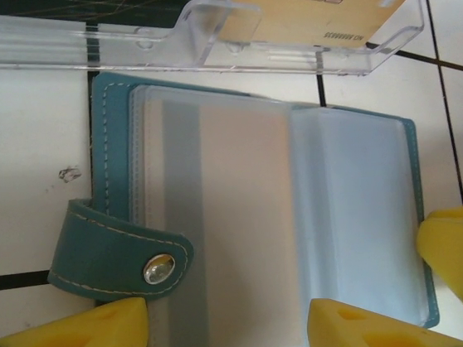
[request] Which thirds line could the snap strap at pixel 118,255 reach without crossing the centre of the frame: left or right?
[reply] left
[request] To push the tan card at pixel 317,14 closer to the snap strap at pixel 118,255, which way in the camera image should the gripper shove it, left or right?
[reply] left
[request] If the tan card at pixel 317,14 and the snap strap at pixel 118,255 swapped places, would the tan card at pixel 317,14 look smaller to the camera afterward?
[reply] no
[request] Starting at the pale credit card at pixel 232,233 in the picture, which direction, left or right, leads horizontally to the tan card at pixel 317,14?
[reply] right
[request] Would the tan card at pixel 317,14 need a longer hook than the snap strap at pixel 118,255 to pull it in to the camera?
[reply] yes
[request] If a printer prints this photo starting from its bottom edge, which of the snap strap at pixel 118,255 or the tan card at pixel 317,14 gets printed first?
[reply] the snap strap
